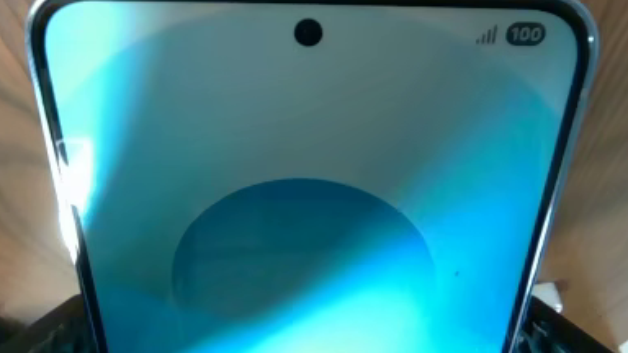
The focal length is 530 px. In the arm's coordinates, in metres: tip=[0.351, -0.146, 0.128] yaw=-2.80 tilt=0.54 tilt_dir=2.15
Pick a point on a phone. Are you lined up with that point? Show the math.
Phone: pixel (313, 131)
Where the gripper would land: (291, 329)
Offset right in the image ≈ 0.005 m
Offset up in the image ≈ 0.040 m
Image right, in the arm's axes = (cos(yaw), sin(yaw)) = (cos(-2.80), sin(-2.80)) = (-0.942, -0.335)
Image up, in the arm's axes = (-sin(yaw), cos(yaw)) = (0.335, -0.942)
Move = offset right × image right + offset up × image up = 0.005 × (-0.942, -0.335) + 0.040 × (0.335, -0.942) = (0.009, -0.039) m
Goal = tip + move = (0.351, -0.146) + (0.009, -0.039) = (0.360, -0.185) m
Length of the move = √(0.009² + (-0.039)²) = 0.040 m
Lined up (within 0.02 m)? 0.040 ≥ 0.02, so no
